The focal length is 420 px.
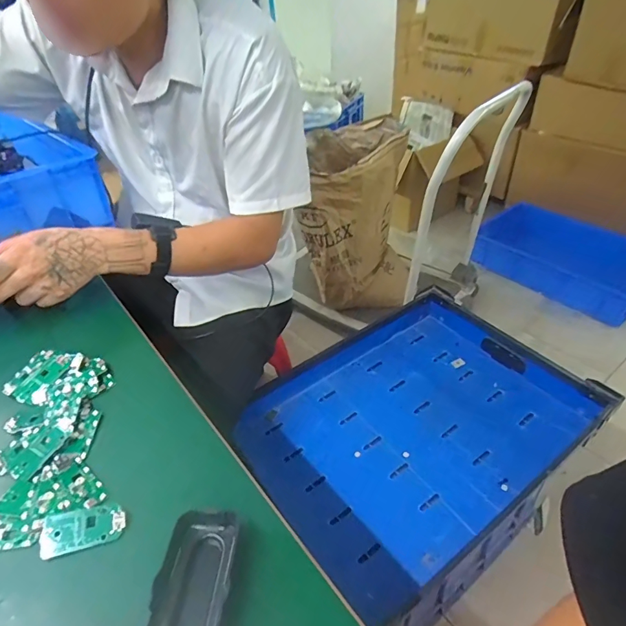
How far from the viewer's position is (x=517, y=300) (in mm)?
1655

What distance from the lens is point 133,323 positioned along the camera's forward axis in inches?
22.80

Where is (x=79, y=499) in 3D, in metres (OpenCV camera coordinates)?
(-0.206, 0.165, 0.372)

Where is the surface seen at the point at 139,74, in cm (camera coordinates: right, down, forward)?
(-25.7, -35.4, 62.4)

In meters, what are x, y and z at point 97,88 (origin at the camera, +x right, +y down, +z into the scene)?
(-0.340, -0.353, 0.664)

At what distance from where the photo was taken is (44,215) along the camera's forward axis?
2.249 ft

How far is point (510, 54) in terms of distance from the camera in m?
1.667

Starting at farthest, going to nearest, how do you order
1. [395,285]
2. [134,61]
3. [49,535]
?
[395,285], [134,61], [49,535]

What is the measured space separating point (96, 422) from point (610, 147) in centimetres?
191.8

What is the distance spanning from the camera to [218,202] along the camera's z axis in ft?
2.341

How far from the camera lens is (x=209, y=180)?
684 millimetres

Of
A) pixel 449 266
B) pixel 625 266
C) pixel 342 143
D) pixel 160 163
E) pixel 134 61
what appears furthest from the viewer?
pixel 449 266

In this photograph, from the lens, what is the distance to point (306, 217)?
46.72 inches

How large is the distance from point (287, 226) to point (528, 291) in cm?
120.7

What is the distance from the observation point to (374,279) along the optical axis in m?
1.419

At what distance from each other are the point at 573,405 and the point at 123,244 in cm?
87.2

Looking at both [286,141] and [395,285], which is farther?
[395,285]

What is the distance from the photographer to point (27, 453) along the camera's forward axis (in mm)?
410

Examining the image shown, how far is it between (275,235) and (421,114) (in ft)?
5.551

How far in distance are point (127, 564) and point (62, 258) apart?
1.293ft

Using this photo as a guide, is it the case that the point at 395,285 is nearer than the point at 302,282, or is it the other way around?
the point at 395,285

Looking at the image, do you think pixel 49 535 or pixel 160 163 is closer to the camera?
pixel 49 535

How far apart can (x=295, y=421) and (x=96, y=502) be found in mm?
511
